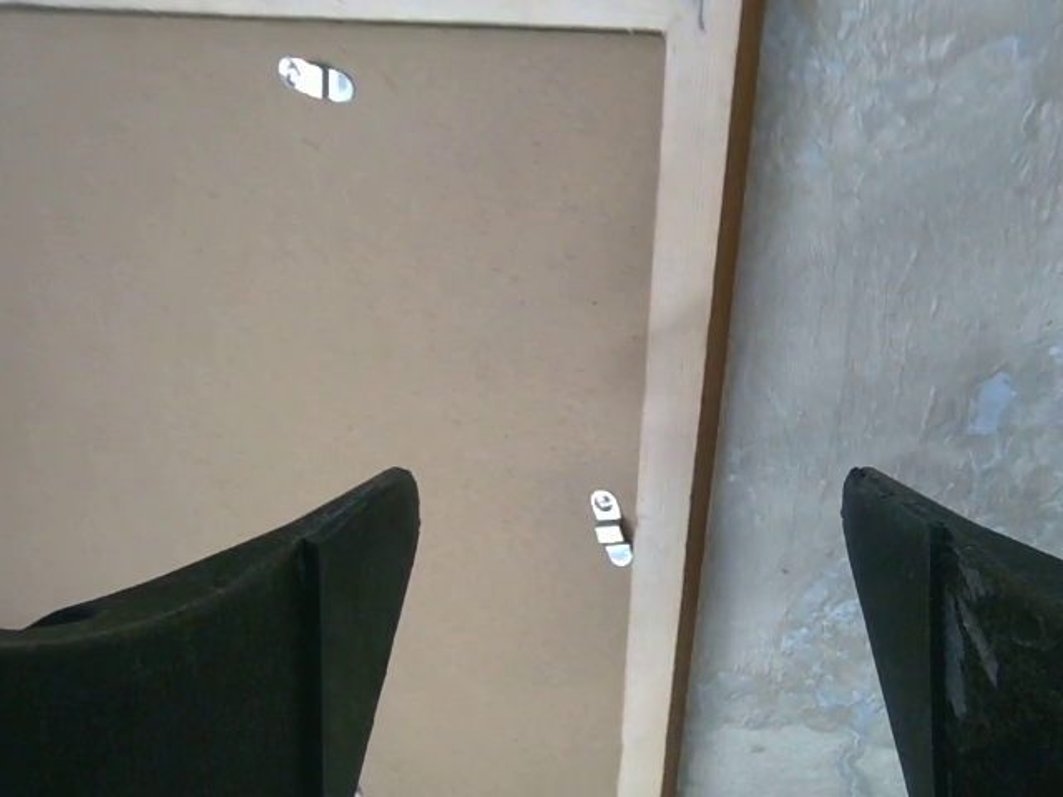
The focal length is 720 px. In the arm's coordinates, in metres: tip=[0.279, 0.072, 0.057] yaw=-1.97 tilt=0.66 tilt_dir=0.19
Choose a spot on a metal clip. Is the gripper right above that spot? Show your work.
Metal clip: at (612, 535)
Spot straight below the gripper: (698, 414)
Gap right in the picture: about -0.025 m
Gap up in the picture: about -0.043 m
Picture right, in the arm's axes = (cos(yaw), sin(yaw)) = (cos(-1.97), sin(-1.97)) = (-0.389, -0.921)
Picture up, in the arm's axes = (-sin(yaw), cos(yaw)) = (0.921, -0.389)
Move = gap right * picture right + gap up * picture up = -0.025 * (-0.389, -0.921) + (-0.043) * (0.921, -0.389) = (-0.030, 0.040) m
Target = tip + move = (0.279, 0.072) + (-0.030, 0.040) = (0.249, 0.112) m
Distance to move = sqrt((-0.030)^2 + 0.040^2) = 0.050 m
Lined up (within 0.02 m)? 0.050 >= 0.02, so no
